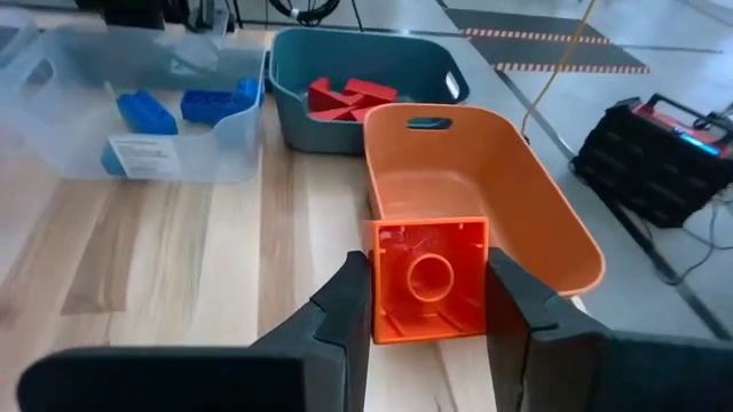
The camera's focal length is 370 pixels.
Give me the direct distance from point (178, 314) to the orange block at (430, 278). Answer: Around 23.6 centimeters
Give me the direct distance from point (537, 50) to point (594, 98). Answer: Around 68.1 centimeters
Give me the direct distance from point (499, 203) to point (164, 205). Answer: Around 31.1 centimeters
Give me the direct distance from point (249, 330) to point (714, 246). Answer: Around 218.0 centimeters
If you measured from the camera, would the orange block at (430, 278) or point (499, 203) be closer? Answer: The orange block at (430, 278)
